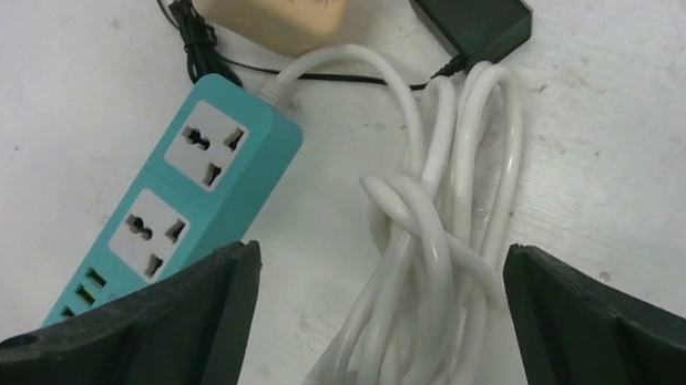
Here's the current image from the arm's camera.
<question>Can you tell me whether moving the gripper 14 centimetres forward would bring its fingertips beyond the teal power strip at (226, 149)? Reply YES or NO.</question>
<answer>YES</answer>
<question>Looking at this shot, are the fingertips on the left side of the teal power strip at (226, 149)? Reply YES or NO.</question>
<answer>NO</answer>
